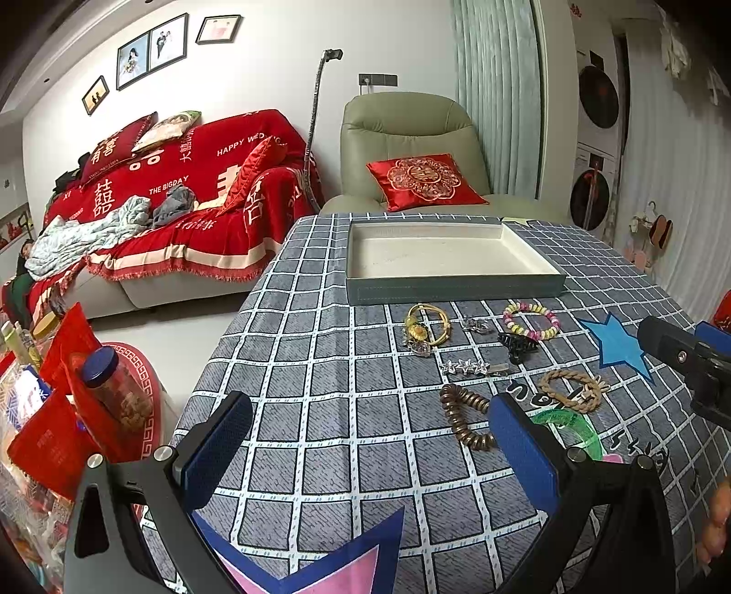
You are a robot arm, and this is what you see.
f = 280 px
<question>camera to the spot at (337, 381) distance pls</question>
<answer>Roughly 232 millimeters</answer>
<question>the depth at the spot at (256, 273)?</question>
<answer>Roughly 1009 millimeters</answer>
<question>180 millimeters: is the spot at (479, 319) farther than that from the camera? Yes or no?</question>
<answer>Yes</answer>
<question>Range to the spot at (172, 331)?</question>
<answer>Roughly 1161 millimeters</answer>
<question>How far away does the spot at (351, 91) sit from the point where this was shot?</question>
<answer>Roughly 1414 millimeters</answer>
<question>If I'm looking through this camera, how far away is the spot at (177, 181)?</question>
<answer>Roughly 1267 millimeters</answer>
<question>distance camera the spot at (345, 203)</question>
<answer>Roughly 916 millimeters</answer>
